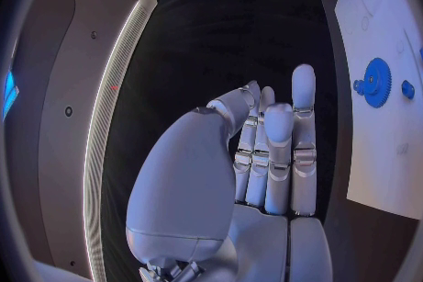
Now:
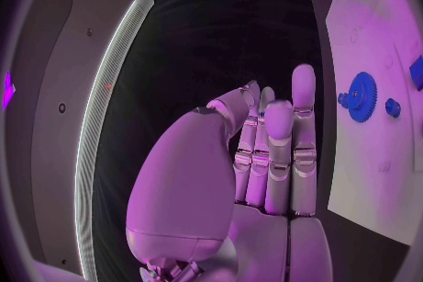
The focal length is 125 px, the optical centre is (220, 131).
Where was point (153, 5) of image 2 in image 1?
[157, 6]
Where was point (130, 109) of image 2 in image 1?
[137, 110]
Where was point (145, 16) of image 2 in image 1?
[149, 17]
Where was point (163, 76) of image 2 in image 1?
[170, 75]
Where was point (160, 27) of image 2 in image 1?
[164, 26]
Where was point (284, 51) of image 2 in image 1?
[292, 44]
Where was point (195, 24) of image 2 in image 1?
[200, 21]
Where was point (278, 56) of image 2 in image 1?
[286, 49]
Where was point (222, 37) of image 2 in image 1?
[228, 32]
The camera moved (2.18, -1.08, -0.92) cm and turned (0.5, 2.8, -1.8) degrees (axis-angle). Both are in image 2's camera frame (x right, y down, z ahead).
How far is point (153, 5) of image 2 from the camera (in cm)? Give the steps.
Same point in image 1: (157, 6)
Lens distortion: too large to triangulate
Depth by eye: about 113.6 cm
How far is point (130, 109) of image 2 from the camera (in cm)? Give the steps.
Same point in image 1: (137, 110)
Lens distortion: too large to triangulate
Depth by eye: about 87.8 cm
